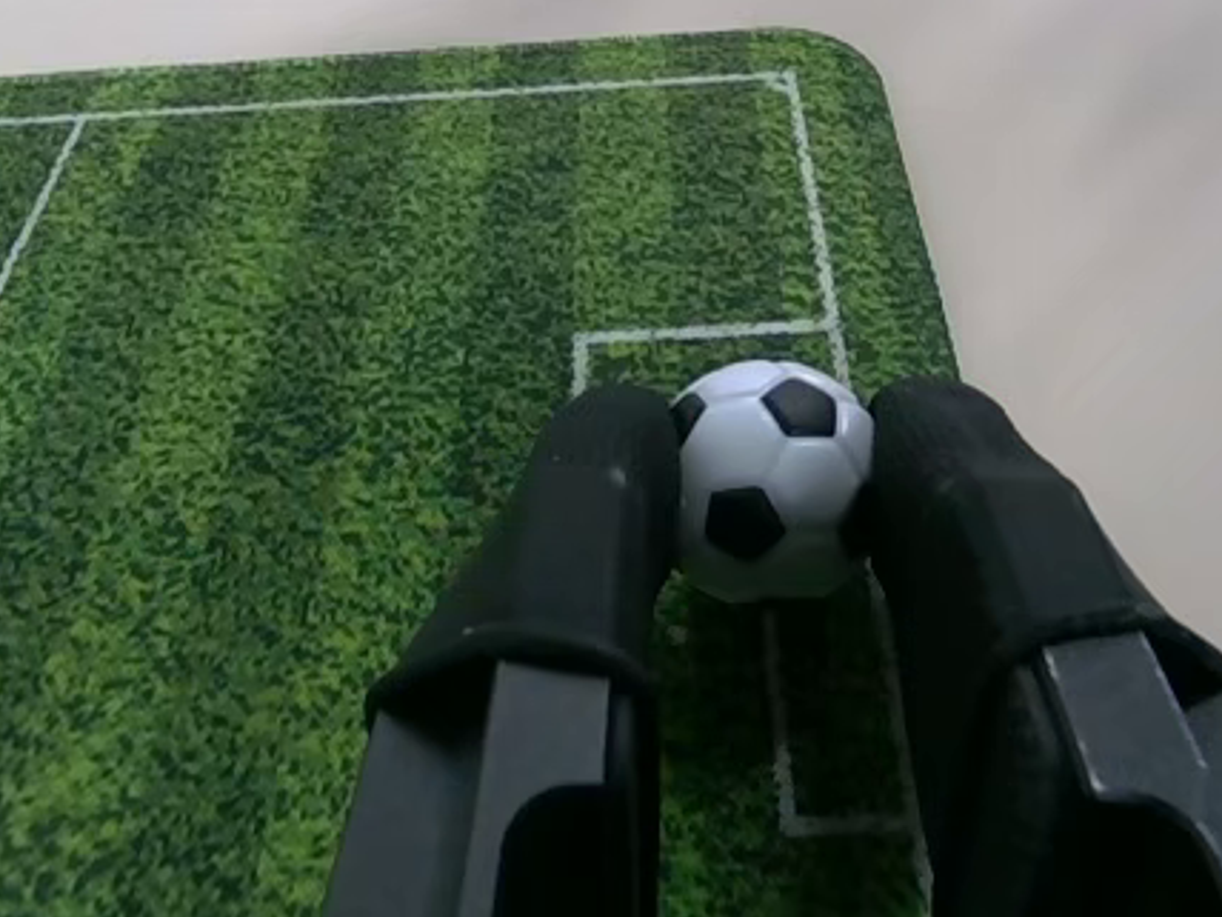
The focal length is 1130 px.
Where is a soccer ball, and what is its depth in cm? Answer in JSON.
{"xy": [766, 481], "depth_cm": 9.3}
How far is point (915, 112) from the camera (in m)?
0.163
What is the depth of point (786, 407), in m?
0.096
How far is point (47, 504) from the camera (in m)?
0.127
